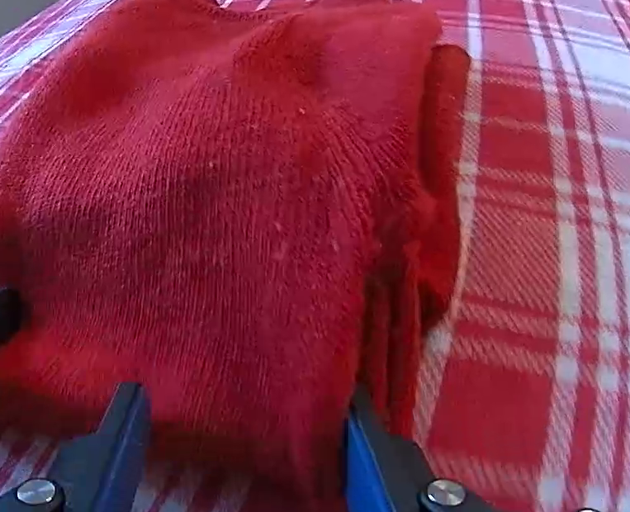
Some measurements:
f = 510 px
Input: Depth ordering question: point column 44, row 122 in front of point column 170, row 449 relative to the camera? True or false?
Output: false
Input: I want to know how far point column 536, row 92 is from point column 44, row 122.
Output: 238 mm
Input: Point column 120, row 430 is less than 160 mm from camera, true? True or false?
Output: true
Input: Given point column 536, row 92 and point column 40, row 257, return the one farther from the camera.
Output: point column 536, row 92
